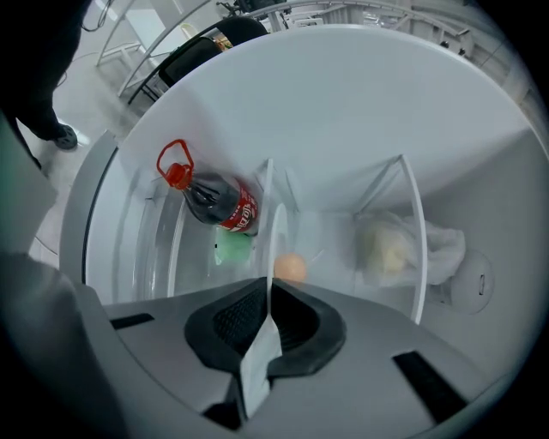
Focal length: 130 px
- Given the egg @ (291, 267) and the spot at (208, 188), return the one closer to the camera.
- The egg @ (291, 267) is nearer.
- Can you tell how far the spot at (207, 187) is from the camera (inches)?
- Close to 7.2 inches.
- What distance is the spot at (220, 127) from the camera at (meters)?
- Looks like 0.140 meters.
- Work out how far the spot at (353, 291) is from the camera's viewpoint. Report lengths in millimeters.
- 327 millimeters or so.
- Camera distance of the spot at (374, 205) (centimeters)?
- That's 30.3 centimeters.
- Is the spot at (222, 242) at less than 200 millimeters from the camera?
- nope
